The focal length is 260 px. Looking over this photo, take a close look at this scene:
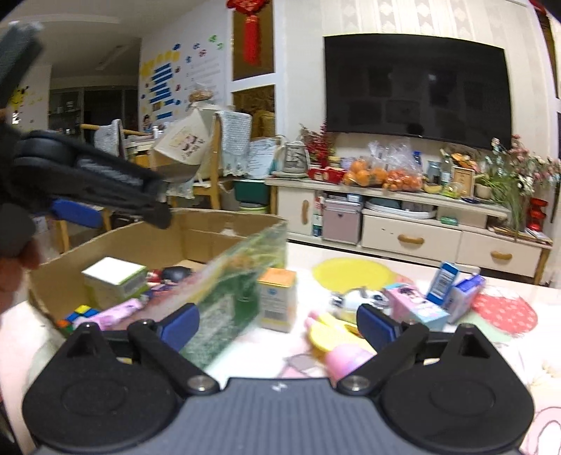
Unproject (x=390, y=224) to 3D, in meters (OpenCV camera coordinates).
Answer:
(0.532, -0.096, 1.181)

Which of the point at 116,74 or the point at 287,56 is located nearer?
the point at 287,56

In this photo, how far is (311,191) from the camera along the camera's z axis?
135.6 centimetres

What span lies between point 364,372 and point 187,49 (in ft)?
8.48

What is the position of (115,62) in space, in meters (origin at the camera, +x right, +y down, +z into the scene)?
(-2.342, -2.593, 2.462)

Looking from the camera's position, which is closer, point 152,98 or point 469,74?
point 469,74

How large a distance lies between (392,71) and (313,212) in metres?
0.95

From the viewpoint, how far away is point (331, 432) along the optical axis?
0.04m

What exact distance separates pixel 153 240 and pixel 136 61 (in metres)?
3.93

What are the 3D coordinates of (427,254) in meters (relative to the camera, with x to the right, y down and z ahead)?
(0.720, 0.048, 1.131)

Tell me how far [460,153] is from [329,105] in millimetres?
806

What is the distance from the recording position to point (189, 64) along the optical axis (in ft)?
5.84

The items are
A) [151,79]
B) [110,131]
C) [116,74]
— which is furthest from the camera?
[116,74]

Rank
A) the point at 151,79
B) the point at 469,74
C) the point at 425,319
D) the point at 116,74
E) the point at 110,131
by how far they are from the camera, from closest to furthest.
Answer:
the point at 425,319, the point at 469,74, the point at 110,131, the point at 151,79, the point at 116,74

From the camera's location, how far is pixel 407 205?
45.94 inches

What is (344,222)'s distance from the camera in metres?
1.29

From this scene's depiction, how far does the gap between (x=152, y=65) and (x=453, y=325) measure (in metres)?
3.03

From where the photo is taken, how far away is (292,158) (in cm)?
148.7

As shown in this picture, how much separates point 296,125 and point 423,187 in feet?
2.87

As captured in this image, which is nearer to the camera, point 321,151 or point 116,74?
point 321,151

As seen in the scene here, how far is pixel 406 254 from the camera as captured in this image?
118.2 centimetres

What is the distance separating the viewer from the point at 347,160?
132.8 centimetres

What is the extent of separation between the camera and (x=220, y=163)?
1450 mm
